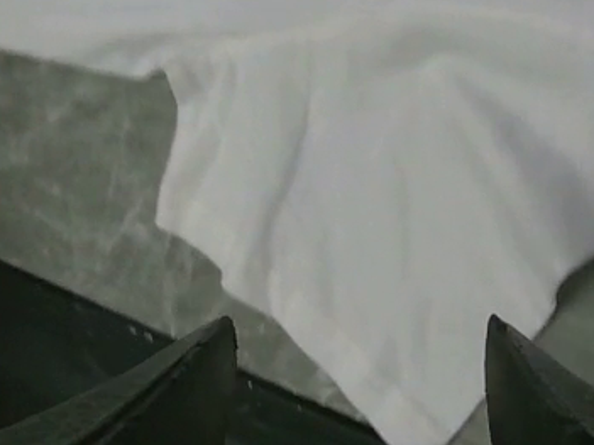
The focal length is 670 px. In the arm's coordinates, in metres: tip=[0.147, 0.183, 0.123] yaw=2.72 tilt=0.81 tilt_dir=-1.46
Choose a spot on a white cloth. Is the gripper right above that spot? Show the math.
White cloth: pixel (452, 68)
Spot straight below the gripper: (512, 253)
Offset right in the picture ≈ -0.024 m
Offset up in the picture ≈ 0.067 m
Picture right, in the arm's axes = (cos(yaw), sin(yaw)) = (cos(2.72), sin(2.72)) = (-0.912, 0.409)
Picture up, in the arm's axes = (-sin(yaw), cos(yaw)) = (-0.409, -0.912)
Move = offset right · picture right + offset up · picture up = -0.024 · (-0.912, 0.409) + 0.067 · (-0.409, -0.912) = (-0.006, -0.071) m
Target = tip + move = (0.147, 0.183) + (-0.006, -0.071) = (0.141, 0.112) m
Distance to move = √((-0.006)² + (-0.071)²) = 0.071 m
Lined up (within 0.02 m)? 0.071 ≥ 0.02, so no
